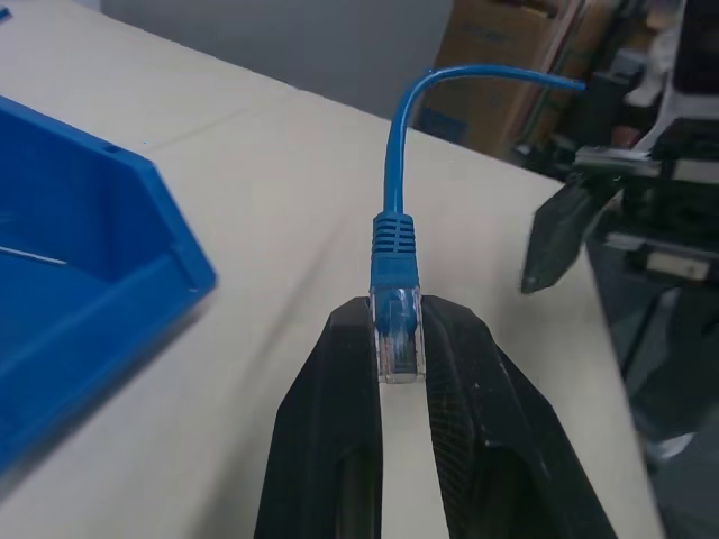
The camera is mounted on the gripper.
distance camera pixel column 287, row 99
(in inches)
21.8 inches

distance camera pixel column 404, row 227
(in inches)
4.1 inches

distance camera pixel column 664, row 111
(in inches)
7.0 inches

